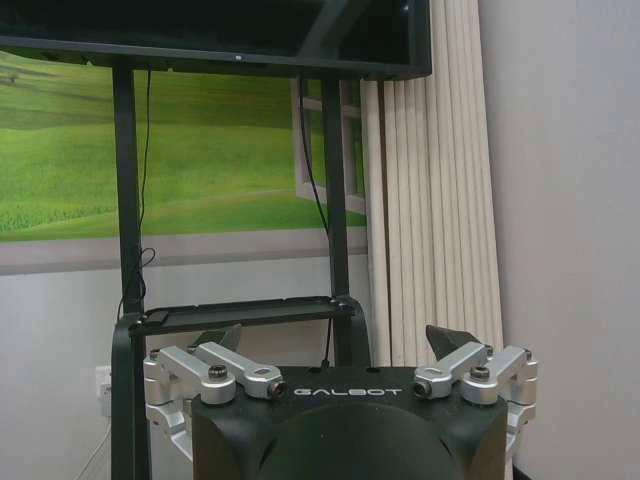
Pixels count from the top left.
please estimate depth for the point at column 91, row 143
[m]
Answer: 1.04 metres.
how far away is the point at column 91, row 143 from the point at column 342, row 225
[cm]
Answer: 71 centimetres.
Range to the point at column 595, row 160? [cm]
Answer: 85 centimetres.
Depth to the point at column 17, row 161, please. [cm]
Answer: 100 centimetres.
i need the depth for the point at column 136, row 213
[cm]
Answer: 94 centimetres.
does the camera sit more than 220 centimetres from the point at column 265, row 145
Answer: Nope.
